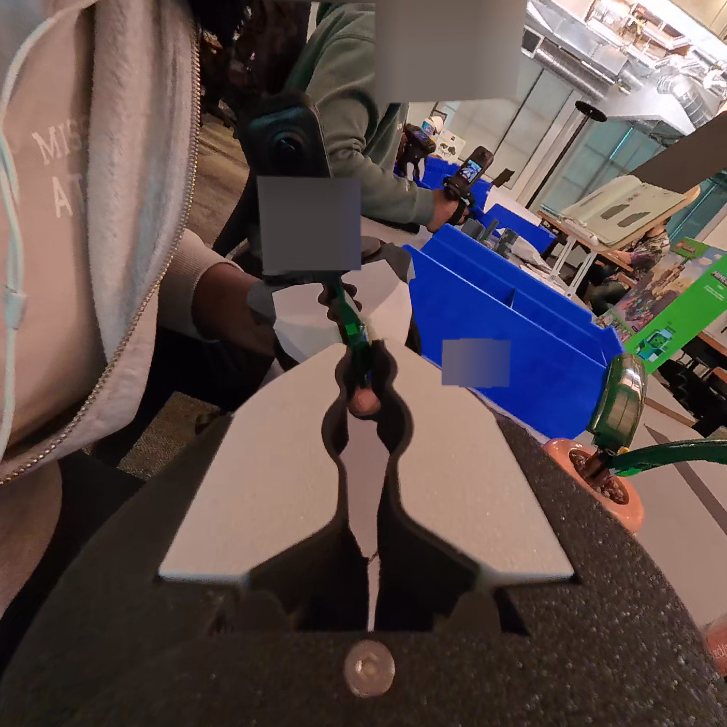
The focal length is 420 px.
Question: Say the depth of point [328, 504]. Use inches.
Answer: It's about 2.9 inches away.

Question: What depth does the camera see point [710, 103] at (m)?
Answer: About 4.902 metres.

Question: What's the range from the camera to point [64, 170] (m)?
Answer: The depth is 0.170 metres.

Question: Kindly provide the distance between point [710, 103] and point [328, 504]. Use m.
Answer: The distance is about 7.000 metres.

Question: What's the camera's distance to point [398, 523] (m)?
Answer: I'd estimate 0.070 metres.

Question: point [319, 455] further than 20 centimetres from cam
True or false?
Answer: False.

